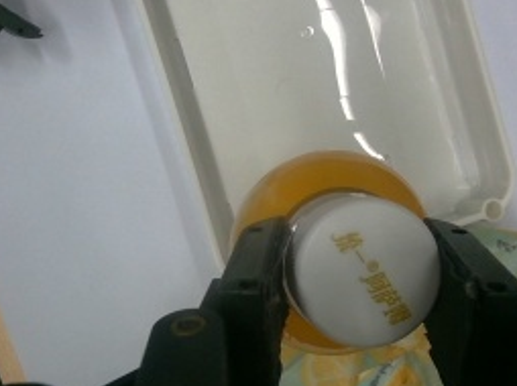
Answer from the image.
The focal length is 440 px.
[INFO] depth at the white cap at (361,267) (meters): 0.092
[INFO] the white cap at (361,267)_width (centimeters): 3.2
